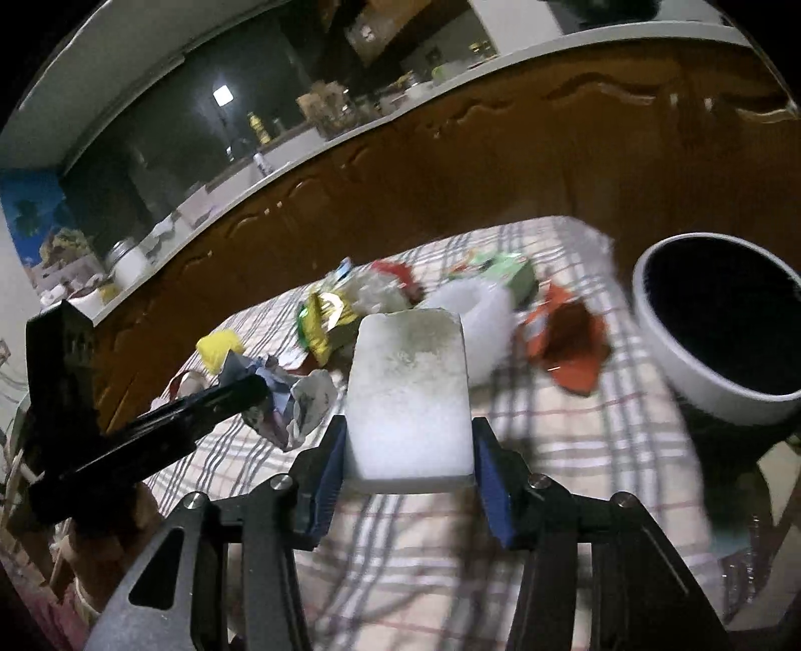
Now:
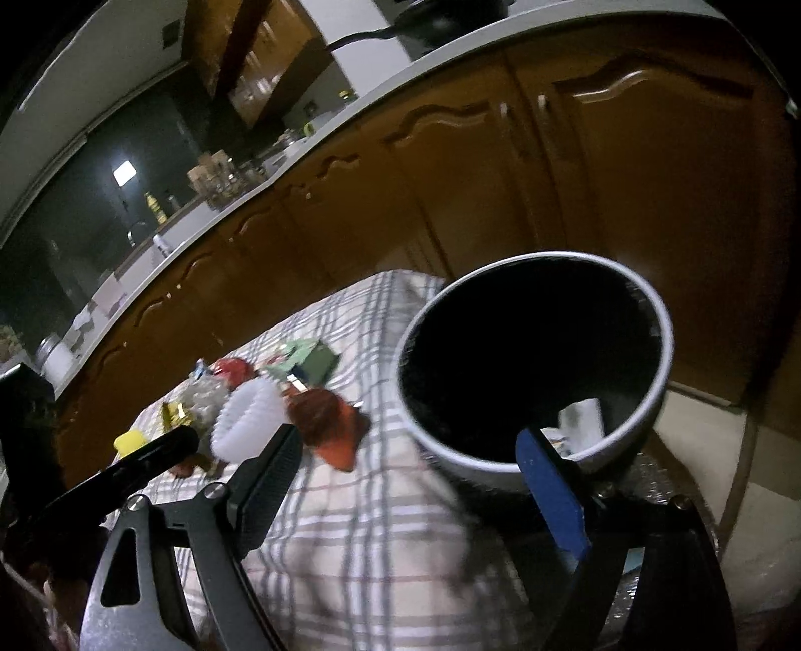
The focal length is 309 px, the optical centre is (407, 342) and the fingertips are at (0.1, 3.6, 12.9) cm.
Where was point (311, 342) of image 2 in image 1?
[519, 258]
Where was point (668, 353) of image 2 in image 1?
out of view
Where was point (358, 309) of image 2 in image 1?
[553, 241]
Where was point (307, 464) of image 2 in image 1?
[527, 386]
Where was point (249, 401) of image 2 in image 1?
[472, 299]
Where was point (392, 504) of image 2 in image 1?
[655, 429]
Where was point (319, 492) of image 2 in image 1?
[553, 416]
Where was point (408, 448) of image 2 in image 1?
[656, 377]
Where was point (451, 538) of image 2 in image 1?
[700, 467]
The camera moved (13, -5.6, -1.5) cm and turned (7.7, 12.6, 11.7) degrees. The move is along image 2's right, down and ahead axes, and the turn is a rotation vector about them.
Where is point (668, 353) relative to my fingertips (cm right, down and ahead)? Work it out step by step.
Same point in image 1: out of view, so can't triangulate
Depth by eye ≈ 12.5 cm
Right of the camera ≈ 14.4 cm
Down from the camera ≈ 0.6 cm
Offset = (right, down, depth) - fingertips = (14.4, 0.6, 12.5) - (0.1, 3.6, 12.9) = (14.3, -3.0, -0.4) cm
Between the fingers? no
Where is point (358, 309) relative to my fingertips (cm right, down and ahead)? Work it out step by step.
Same point in image 1: (553, 241)
Lens distortion: too large to triangulate
Depth by eye ≈ 37.2 cm
Right of the camera = (x - centre x) * depth / focal length = (358 - 407) * 37.2 / 309 = -5.9 cm
Down from the camera = (y - centre y) * depth / focal length = (309 - 342) * 37.2 / 309 = -4.0 cm
Offset = (right, down, depth) - fingertips = (-5.9, -4.0, 37.2) - (0.1, 3.6, 12.9) = (-6.0, -7.6, 24.3) cm
Between the fingers? no
